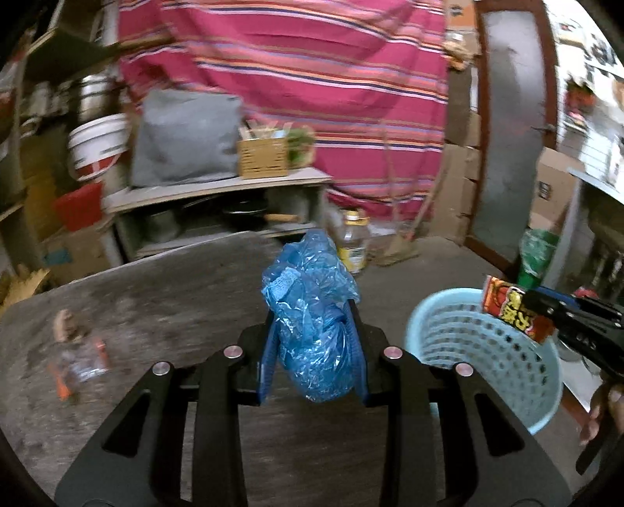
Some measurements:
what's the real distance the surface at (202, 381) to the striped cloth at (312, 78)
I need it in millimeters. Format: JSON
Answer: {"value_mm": 1201}
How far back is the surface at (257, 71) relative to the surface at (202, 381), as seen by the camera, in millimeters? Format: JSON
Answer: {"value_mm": 765}
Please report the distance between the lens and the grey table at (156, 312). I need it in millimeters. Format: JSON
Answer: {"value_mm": 279}
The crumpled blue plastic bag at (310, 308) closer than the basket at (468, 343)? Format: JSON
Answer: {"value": true}
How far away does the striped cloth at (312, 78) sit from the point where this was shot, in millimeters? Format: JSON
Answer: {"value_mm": 923}
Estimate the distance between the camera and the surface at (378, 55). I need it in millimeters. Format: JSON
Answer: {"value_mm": 943}
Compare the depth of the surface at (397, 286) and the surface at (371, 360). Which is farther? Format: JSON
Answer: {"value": "surface at (397, 286)"}
